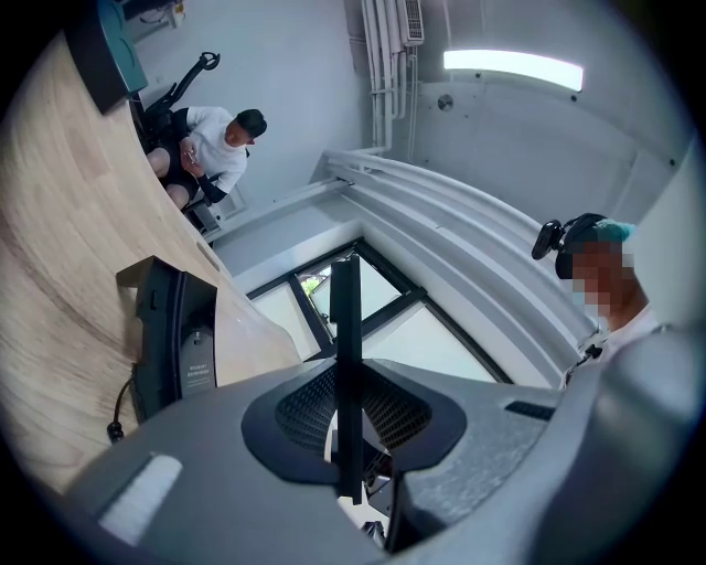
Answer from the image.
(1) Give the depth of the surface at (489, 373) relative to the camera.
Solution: 90.7 cm
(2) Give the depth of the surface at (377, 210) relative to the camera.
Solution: 169.8 cm
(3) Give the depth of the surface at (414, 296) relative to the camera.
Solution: 128.3 cm
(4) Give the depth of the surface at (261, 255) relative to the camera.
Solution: 145.9 cm
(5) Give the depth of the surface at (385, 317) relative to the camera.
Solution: 121.2 cm
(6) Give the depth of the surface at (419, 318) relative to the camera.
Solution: 125.5 cm
